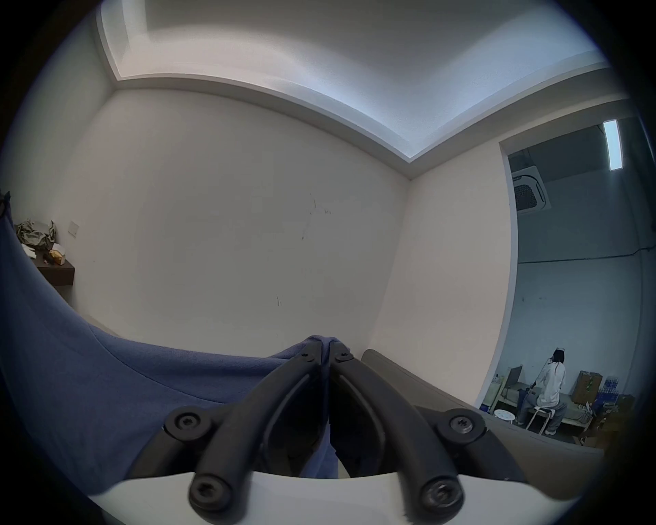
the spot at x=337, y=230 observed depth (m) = 1.2
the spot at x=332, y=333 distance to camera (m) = 1.2
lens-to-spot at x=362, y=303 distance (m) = 1.3
